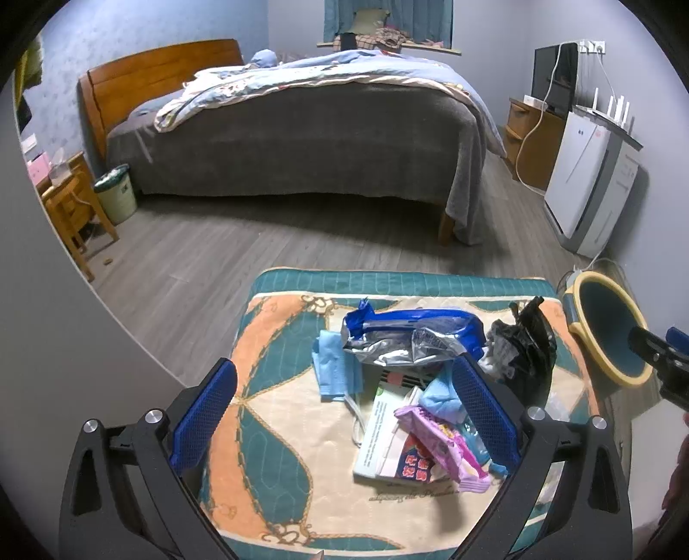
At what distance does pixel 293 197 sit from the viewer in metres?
1.042

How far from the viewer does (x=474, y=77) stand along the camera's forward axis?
1.980 metres

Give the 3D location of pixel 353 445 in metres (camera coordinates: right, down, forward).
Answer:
(0.009, 0.170, 0.243)

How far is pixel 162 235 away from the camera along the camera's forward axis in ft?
3.024

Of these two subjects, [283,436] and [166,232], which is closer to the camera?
[283,436]

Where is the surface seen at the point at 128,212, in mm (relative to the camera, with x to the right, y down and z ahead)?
(-1207, -402, 1072)

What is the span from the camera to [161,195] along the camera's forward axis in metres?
1.187

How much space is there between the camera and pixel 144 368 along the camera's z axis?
0.208 m

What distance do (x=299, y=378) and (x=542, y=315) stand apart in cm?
28.2

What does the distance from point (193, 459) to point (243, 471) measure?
215 mm

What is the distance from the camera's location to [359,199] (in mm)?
1031

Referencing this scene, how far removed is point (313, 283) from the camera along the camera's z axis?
0.387m

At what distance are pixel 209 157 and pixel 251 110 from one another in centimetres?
28.6

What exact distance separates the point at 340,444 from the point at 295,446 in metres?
0.048

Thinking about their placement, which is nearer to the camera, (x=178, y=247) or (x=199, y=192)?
(x=178, y=247)

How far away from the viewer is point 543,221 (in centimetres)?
97.9

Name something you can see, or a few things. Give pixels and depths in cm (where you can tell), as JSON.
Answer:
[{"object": "floor", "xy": [207, 259], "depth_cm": 80.2}, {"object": "foil bag", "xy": [401, 340], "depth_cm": 26.2}, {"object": "headboard", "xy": [159, 73]}]

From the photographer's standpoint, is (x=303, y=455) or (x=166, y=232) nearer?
(x=303, y=455)
